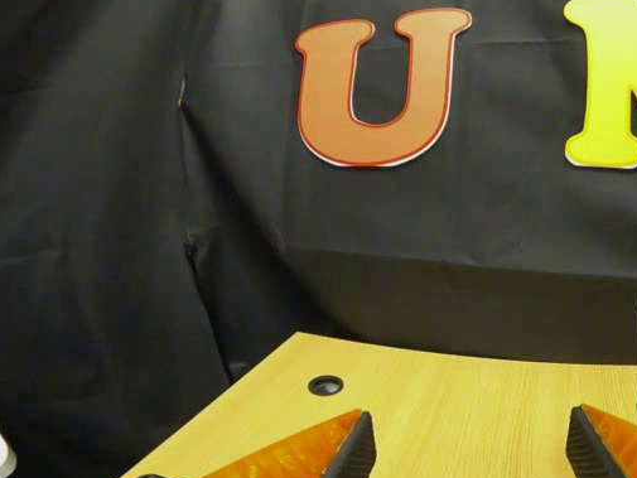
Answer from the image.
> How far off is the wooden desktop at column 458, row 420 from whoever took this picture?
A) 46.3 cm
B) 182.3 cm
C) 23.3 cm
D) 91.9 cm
A
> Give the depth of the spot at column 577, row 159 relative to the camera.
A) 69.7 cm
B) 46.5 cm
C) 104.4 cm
B
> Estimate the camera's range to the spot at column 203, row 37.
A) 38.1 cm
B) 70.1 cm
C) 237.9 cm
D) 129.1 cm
B
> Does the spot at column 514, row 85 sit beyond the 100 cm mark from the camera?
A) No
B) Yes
A
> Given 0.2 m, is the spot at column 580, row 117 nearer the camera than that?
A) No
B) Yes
A
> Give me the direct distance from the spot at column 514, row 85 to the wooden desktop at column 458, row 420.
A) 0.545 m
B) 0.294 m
A
